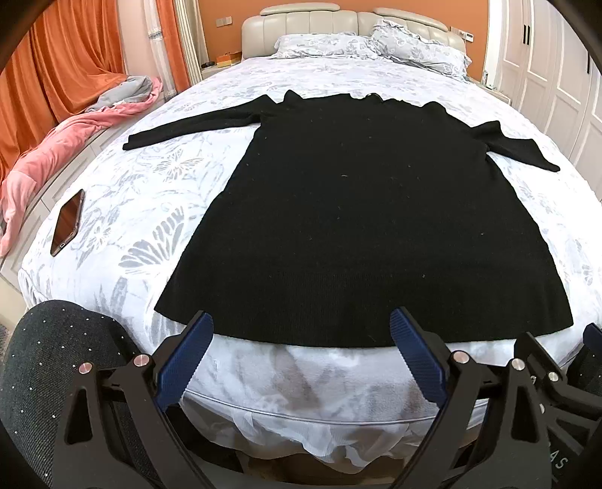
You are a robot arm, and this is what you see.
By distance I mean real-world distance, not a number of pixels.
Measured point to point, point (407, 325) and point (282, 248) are 12 centimetres apart.
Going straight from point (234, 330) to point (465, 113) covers 76 centimetres.
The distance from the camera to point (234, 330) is 15 centimetres.
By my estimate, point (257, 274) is 18 centimetres from the camera.
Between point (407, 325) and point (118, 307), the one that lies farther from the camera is point (118, 307).
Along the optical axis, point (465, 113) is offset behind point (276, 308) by 30 centimetres.
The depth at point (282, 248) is 19 centimetres.
